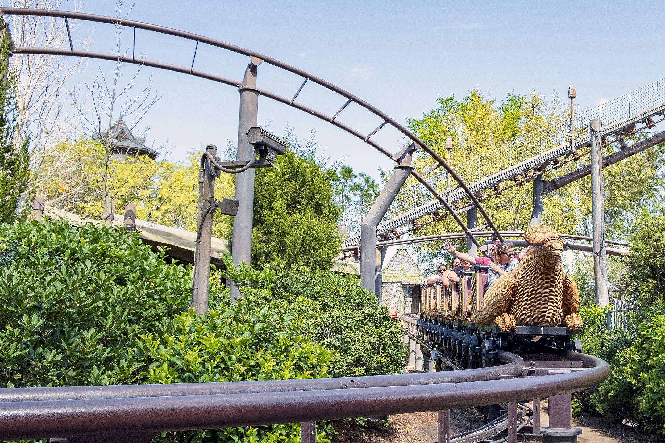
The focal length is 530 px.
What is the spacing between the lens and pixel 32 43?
12.1 meters

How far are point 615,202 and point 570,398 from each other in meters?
32.6

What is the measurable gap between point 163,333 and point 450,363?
744 centimetres

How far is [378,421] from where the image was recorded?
6.75 metres

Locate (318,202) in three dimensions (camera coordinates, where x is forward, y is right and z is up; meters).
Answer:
(12.66, -0.34, 0.45)

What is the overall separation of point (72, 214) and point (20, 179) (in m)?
4.41

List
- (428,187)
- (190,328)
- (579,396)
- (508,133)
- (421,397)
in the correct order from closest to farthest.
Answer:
(421,397), (190,328), (579,396), (428,187), (508,133)

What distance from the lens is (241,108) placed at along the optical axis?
27.8 feet

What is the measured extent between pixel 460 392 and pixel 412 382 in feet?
0.83

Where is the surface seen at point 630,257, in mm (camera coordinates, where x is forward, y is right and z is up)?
(9609, 5376, -654)

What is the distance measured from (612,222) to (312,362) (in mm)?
35895

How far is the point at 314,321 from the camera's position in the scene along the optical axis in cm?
689

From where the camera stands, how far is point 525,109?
3200 centimetres

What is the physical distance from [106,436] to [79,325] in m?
2.88

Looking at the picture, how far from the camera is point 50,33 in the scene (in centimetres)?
1227

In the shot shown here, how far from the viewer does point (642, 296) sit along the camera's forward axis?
899 centimetres

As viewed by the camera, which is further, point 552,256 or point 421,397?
point 552,256

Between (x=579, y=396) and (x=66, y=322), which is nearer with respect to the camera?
(x=66, y=322)

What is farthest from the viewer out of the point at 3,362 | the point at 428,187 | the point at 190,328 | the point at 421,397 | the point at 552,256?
the point at 428,187

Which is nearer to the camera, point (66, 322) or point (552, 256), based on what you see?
point (66, 322)

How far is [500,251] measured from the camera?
7.44 meters

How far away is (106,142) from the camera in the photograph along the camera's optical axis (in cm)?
841

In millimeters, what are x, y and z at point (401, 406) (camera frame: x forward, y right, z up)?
(1115, 145, -387)
